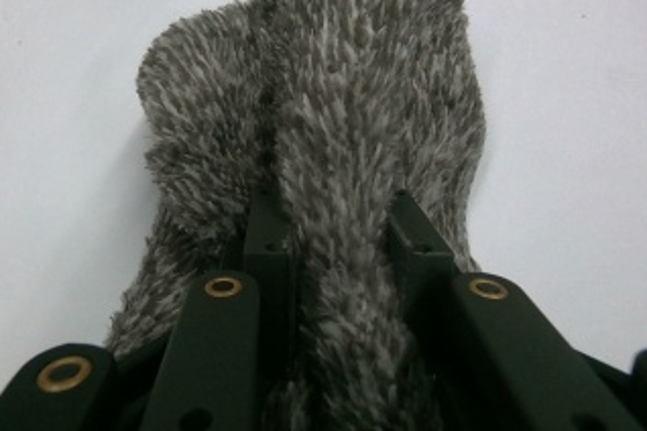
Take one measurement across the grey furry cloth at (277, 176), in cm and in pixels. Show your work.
Actual size ≈ 7.4 cm
Edges: (150, 161), (465, 199)
Apparent size = √((465 - 150)² + (199 - 161)²) = 317 px
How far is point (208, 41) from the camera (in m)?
0.098
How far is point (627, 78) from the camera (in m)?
0.155
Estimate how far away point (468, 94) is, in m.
0.106
